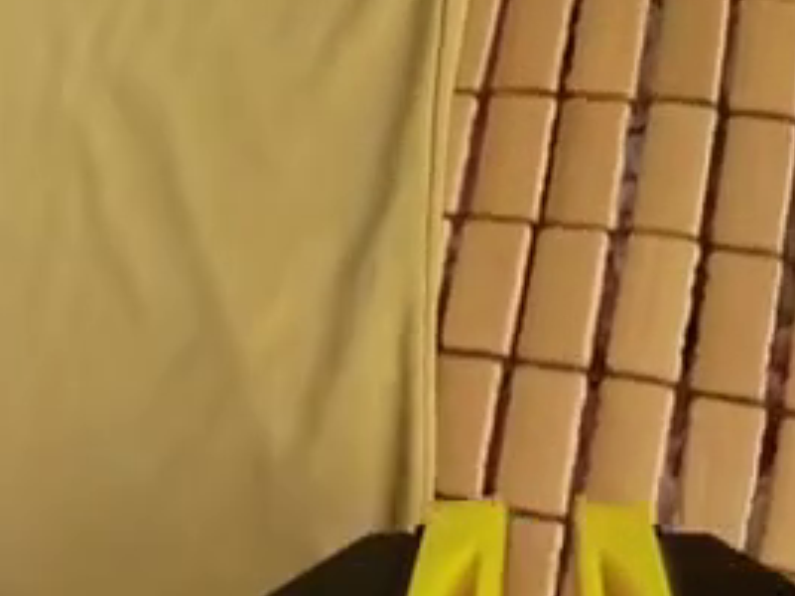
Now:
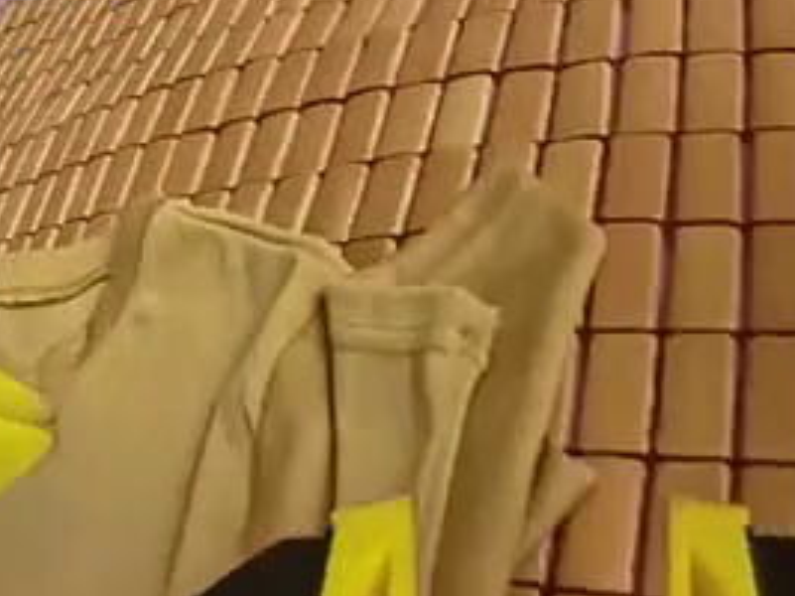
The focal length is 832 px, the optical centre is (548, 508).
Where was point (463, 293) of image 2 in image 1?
out of view
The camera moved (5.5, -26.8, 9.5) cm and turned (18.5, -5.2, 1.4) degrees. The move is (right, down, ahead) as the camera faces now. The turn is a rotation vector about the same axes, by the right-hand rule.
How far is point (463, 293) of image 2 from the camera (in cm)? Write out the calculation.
Same point in image 1: out of view, so can't triangulate
Estimated depth ≈ 24.6 cm
